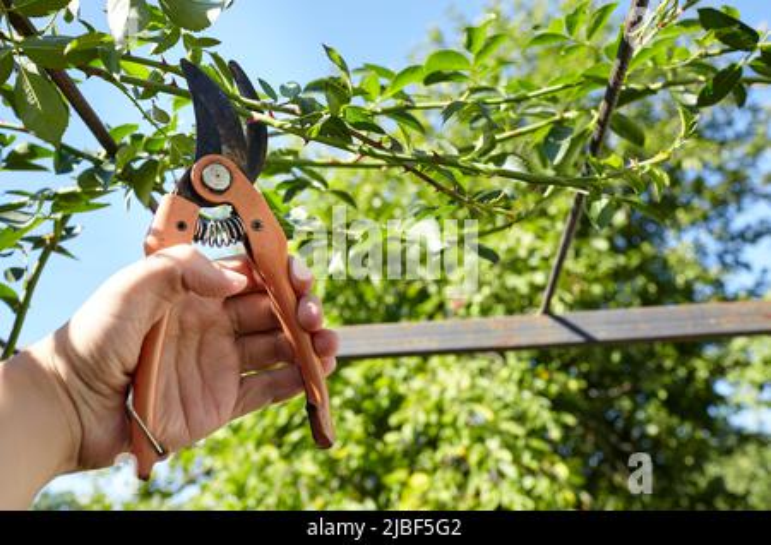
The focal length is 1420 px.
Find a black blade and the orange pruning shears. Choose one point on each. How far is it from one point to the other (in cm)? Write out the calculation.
Black blade: at (252, 125), depth ≈ 69.0 cm
Orange pruning shears: at (242, 225), depth ≈ 65.4 cm
Gap in the image plane ≈ 5.0 cm
Depth gap = 69.0 − 65.4 = 3.6 cm
Straight-line distance = √(gap in the image plane² + depth gap²) = √(5.0² + 3.6²) = 6.2 cm
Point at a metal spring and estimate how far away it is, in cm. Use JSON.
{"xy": [220, 232], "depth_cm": 65.2}
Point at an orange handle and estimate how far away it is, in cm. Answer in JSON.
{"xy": [276, 283], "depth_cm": 66.0}
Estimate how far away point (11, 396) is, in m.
0.581
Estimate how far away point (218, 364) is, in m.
0.688
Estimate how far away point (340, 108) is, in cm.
68.3
